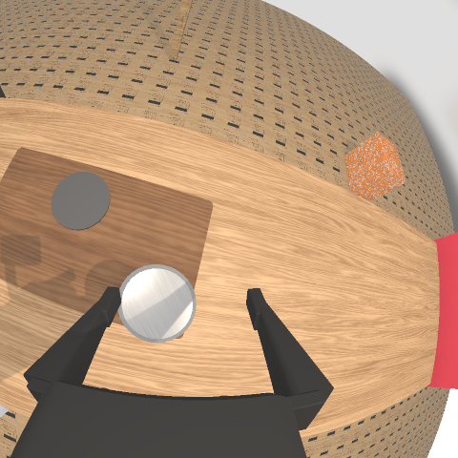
Question: Determine whether the gripper is lined up with the can to a tolerance of 2 centimeters.
Answer: No.

Question: How far must the arm move sideways so the gripper is aligned with the coaster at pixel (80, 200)? Roughly is fine.
Answer: Left 16 centimeters.

Question: What side-to-side motion aligns the claw with the spot at pixel (107, 276)? Roughly is fine.
Answer: Left 11 centimeters.

Question: the spot at pixel (167, 152) or the spot at pixel (289, 172) closer to fingers
Answer: The spot at pixel (167, 152).

Question: i need the depth for the coaster
Roughly is fine.
Answer: 30 centimeters.

